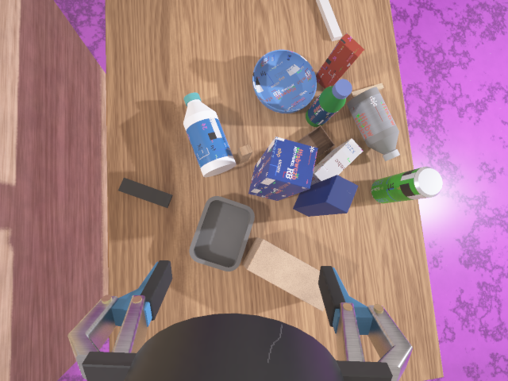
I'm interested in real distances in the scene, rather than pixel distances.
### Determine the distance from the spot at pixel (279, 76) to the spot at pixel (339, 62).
12.7 centimeters.

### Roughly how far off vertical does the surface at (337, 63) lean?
0°.

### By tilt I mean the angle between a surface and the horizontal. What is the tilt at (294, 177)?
0°.

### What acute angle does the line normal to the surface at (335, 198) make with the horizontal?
90°.

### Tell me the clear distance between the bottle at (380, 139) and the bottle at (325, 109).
4.1 centimeters.

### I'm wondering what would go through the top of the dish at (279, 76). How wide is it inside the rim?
12.8 centimeters.

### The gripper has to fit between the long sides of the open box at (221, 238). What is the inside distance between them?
7.9 centimeters.

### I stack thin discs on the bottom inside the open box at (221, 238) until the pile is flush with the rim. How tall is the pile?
2.8 centimeters.

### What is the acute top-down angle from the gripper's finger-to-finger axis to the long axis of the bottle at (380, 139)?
63°.

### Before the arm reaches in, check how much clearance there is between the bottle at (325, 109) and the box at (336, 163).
5.6 centimeters.

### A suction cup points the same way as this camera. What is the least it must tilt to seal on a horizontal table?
11°.

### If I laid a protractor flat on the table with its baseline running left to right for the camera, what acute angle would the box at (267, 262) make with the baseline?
29°.

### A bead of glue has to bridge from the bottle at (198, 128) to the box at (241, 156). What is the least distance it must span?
1.0 centimeters.

